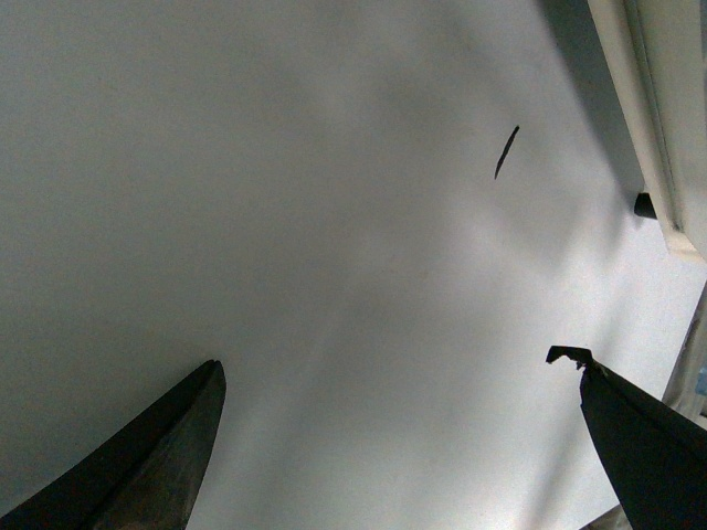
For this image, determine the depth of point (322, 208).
About 114mm
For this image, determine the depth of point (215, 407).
About 93mm
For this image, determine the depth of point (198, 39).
About 84mm
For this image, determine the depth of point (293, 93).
About 100mm
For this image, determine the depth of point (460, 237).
About 161mm
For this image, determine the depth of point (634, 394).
About 85mm
